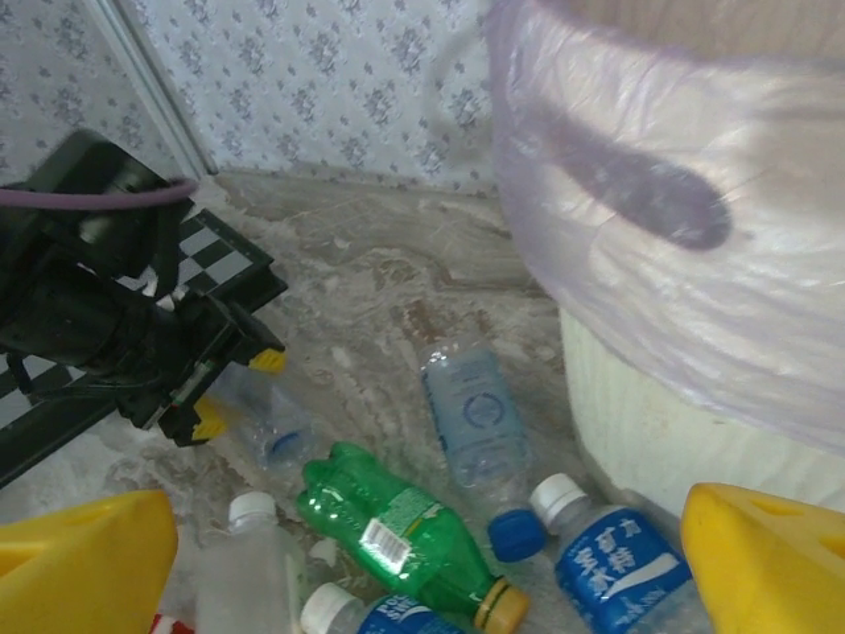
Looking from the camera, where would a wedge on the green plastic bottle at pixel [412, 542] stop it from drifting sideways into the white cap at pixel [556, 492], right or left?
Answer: right
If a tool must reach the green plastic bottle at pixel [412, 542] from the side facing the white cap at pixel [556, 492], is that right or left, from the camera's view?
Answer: right
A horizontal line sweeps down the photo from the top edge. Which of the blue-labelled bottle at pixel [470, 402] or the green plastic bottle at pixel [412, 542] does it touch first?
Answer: the blue-labelled bottle
